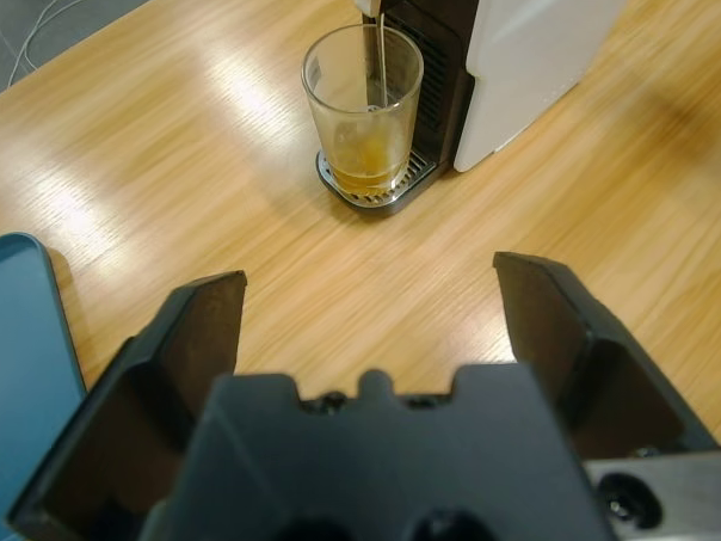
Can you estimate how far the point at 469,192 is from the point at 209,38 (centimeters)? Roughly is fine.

My estimate is 32 centimeters.

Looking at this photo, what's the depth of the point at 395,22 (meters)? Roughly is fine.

I'd say 0.23 meters.

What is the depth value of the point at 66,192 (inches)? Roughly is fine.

Looks like 13 inches.

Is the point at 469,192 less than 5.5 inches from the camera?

No

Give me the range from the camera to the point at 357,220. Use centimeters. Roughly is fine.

Close to 30 centimeters.

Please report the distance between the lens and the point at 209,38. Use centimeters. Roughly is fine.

It's 40 centimeters away.

